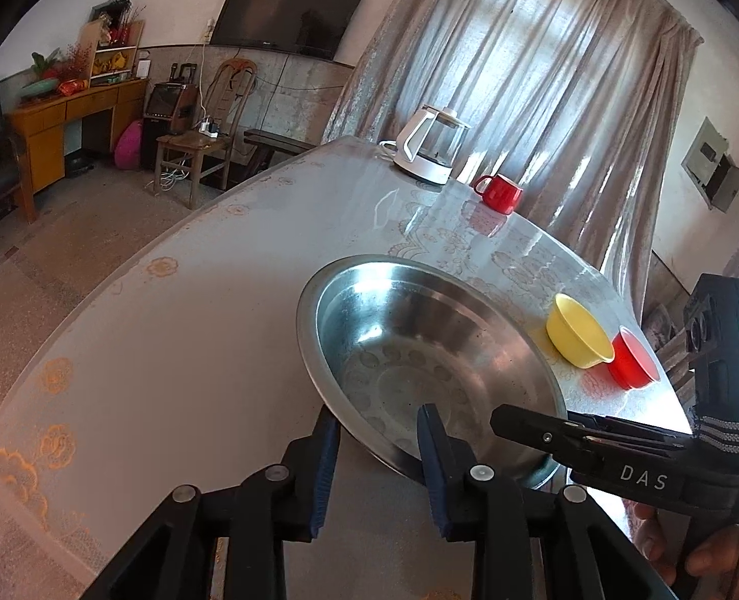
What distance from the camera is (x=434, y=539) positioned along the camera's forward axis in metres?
0.130

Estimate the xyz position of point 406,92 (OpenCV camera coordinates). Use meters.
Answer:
(0.207, -1.246, 1.561)

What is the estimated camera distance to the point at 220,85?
160.2cm

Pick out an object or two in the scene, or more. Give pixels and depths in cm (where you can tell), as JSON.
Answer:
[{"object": "white kettle", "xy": [433, 146], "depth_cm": 61.0}, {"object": "yellow bowl", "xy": [579, 337]}, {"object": "red bowl", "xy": [635, 360], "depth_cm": 31.1}, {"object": "large steel bowl", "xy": [421, 342], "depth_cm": 22.4}, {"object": "red mug", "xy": [500, 194], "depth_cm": 70.9}, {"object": "round table", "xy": [201, 306], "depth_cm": 19.5}]

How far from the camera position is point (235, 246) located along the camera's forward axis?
0.839 feet

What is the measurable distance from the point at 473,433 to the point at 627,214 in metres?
2.027

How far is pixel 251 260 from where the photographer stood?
9.80 inches

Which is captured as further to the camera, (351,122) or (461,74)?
(351,122)

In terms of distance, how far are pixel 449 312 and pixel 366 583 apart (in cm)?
18.8

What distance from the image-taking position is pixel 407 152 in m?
0.597

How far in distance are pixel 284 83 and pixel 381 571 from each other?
89.50 inches

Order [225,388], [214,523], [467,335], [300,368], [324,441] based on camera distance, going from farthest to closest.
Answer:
[467,335]
[300,368]
[225,388]
[324,441]
[214,523]

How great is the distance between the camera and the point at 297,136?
1.867 m

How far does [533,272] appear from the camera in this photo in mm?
505

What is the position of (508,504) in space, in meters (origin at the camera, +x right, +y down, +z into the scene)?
(0.034, 0.049, 0.059)

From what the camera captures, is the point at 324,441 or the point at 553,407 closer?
the point at 324,441

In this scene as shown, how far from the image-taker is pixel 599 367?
0.355 meters

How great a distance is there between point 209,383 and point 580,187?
6.656ft
